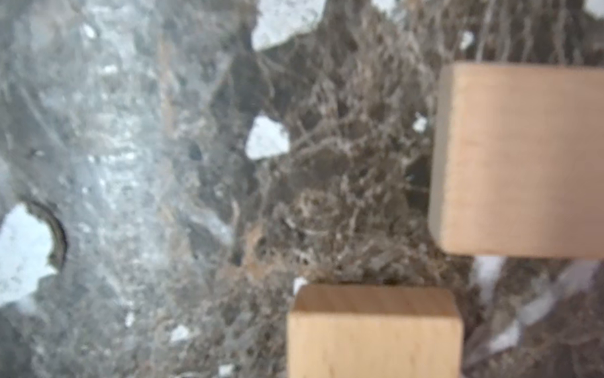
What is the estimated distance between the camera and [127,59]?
0.293ft

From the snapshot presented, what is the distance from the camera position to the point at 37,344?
101mm

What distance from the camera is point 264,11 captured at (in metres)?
0.09

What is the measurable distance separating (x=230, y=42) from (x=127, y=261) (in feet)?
0.15

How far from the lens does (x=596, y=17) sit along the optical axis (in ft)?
0.26

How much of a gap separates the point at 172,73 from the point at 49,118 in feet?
0.08

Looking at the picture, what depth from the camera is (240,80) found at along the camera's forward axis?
8.8 centimetres

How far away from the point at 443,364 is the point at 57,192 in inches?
3.10

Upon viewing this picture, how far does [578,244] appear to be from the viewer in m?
0.07

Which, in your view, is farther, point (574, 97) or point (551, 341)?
point (551, 341)

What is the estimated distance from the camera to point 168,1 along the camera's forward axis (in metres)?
0.09

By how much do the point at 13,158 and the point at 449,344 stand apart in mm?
87

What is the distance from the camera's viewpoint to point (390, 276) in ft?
0.30

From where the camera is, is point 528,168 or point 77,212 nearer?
point 528,168

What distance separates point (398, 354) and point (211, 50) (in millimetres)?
60

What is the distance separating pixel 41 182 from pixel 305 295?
0.180ft

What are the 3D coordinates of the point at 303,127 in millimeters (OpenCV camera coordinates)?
(1, -10, 88)

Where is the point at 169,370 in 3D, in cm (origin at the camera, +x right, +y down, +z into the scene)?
(-2.8, 3.7, 9.9)

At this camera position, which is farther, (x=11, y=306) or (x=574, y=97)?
(x=11, y=306)

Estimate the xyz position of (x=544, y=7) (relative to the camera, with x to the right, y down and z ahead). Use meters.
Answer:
(0.044, -0.030, 0.079)

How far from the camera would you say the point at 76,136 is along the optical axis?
0.09m
